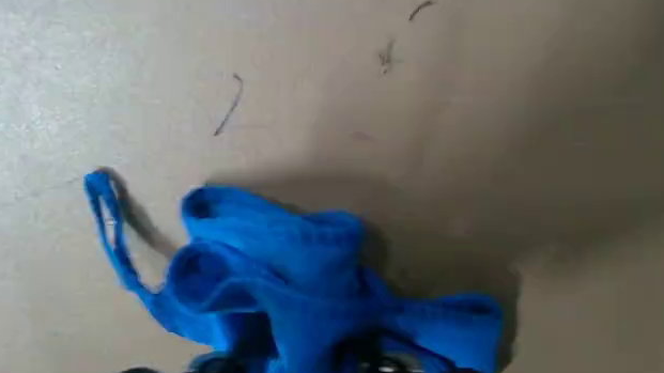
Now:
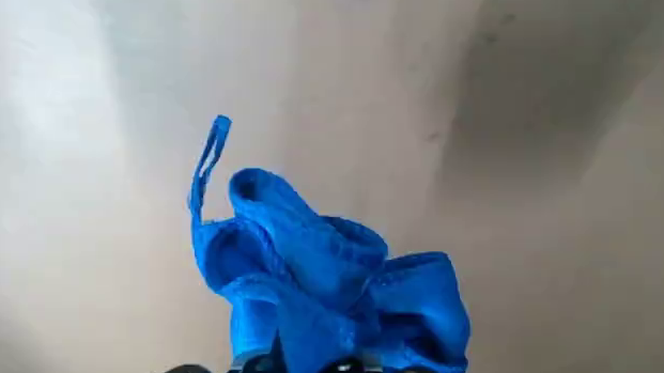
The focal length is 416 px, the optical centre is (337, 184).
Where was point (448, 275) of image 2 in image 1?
moved
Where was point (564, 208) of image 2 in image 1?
[570, 366]
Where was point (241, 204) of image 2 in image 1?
moved
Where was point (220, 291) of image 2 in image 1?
moved
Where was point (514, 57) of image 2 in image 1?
[440, 97]
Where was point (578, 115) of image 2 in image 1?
[594, 212]
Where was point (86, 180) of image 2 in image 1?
out of view
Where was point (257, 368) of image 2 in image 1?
on the gripper
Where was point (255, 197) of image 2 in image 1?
moved
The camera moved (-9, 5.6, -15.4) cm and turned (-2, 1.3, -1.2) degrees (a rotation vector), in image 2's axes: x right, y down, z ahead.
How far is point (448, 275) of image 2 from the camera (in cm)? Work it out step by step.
In image 1: it moved, so can't triangulate
Depth by eye: about 14.8 cm
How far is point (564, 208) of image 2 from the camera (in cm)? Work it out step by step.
In image 1: (570, 366)
Lens distortion: small
With the camera's turn undone = (570, 366) rotated by (2, -1.3, 1.2) degrees = (551, 351)
Disparity in y = 351 - 208 = 143 px
Pixels from centre = 351 - 184 = 167 px
Depth = (focal length * move down - pixels from centre * move ahead) / disparity = (416 * 5.6 - 167 * (-15.4)) / 143 = (2329.6 - (-2571.8)) / 143 = 4901.4 / 143 = 34.3 cm
